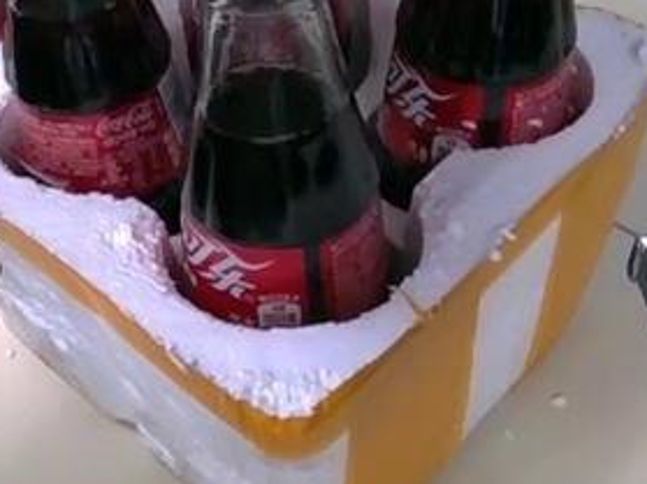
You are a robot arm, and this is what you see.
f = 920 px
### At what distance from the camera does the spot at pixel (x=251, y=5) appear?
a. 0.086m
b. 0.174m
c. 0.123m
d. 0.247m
b

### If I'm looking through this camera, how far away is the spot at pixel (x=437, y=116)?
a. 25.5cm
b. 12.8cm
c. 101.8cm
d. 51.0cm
a

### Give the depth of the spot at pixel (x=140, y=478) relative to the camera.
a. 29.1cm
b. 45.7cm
a

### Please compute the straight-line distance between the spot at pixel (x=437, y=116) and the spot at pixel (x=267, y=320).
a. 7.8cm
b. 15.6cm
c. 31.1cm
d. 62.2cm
a

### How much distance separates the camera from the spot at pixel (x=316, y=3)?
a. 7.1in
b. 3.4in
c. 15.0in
a

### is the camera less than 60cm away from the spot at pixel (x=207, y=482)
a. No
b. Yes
b

